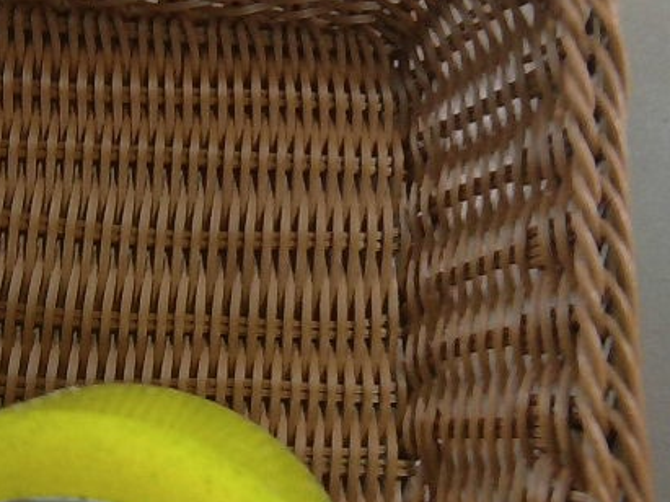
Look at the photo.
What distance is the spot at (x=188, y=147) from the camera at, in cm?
23.3 centimetres.
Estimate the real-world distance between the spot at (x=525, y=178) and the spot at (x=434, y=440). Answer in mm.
77 millimetres.
